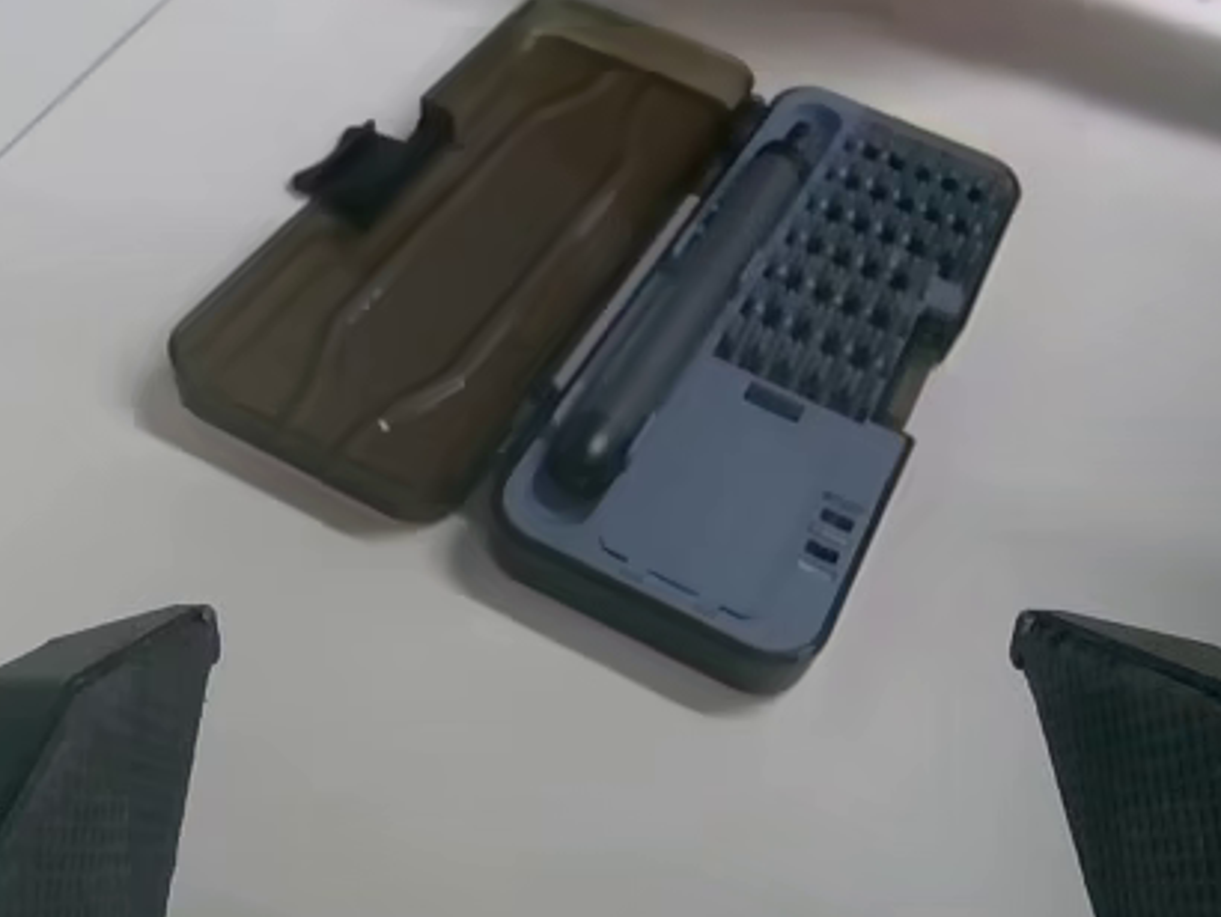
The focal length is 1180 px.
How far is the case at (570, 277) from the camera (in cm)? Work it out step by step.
Physical span ≈ 17.3 cm
Opposite edges: (329, 158), (906, 444)
Span in the image = sqrt((906 - 329)^2 + (444 - 158)^2) = 644 px
Distance from the camera = focal length * physical span / span in the image = 1180 * 17.3 / 644 = 31.7 cm
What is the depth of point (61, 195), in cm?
31.5
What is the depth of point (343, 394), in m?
0.276
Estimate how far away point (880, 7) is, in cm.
40.8
